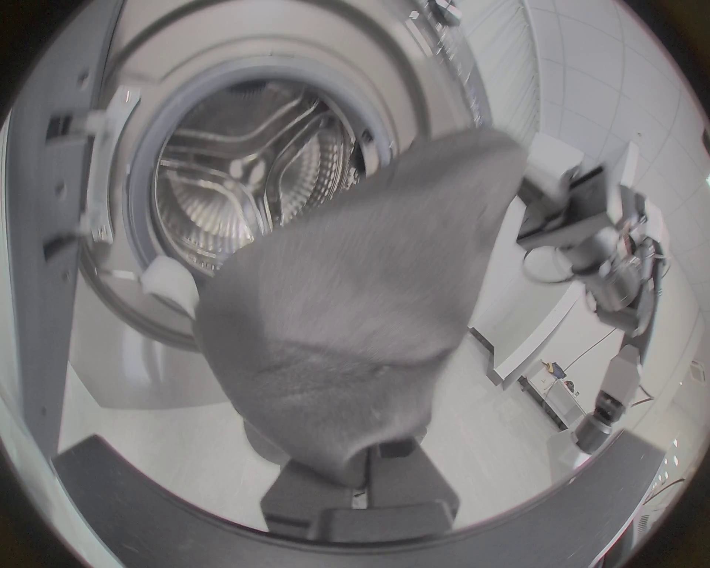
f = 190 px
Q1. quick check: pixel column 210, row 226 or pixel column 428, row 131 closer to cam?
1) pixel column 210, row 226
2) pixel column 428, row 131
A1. 2

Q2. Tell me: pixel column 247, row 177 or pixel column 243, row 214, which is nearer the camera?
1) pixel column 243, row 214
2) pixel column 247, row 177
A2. 2

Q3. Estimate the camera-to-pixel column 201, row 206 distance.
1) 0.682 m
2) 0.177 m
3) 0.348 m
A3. 3

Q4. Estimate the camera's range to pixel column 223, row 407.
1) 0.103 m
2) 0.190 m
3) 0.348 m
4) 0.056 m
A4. 3

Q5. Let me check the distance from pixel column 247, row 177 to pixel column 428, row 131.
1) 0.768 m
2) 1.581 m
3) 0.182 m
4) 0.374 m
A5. 4

